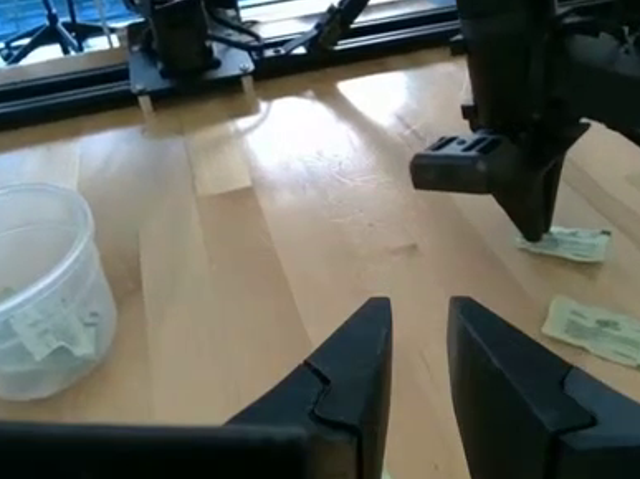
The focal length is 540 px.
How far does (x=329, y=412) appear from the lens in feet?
0.206

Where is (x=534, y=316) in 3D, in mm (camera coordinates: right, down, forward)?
(132, 47, 320)

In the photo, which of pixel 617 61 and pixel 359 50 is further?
pixel 359 50

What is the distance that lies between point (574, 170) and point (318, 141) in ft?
0.732

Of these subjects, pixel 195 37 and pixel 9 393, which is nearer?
pixel 9 393

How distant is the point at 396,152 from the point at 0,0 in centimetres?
317.9

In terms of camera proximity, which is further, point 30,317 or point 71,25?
point 71,25

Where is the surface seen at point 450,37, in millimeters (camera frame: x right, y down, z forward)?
(157, -243, 627)

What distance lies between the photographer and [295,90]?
1.865 feet

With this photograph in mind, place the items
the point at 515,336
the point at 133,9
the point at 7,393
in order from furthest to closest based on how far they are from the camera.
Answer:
1. the point at 133,9
2. the point at 7,393
3. the point at 515,336

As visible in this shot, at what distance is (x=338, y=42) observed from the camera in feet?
1.935

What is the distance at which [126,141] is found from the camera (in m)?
0.517

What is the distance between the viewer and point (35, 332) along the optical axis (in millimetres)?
267

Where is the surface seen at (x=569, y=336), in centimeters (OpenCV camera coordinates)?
(14.7, 5.7, 30.5)

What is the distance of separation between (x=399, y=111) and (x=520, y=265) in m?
0.227

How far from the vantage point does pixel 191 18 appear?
0.540 m

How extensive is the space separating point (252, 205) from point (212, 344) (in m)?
0.134

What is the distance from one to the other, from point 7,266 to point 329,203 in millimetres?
219

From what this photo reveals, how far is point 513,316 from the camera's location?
32.1 cm

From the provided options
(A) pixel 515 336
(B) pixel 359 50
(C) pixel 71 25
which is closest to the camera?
(A) pixel 515 336

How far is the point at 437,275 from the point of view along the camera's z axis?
35.4 centimetres

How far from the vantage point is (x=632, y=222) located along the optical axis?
374 millimetres

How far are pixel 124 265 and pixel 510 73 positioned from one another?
0.285m
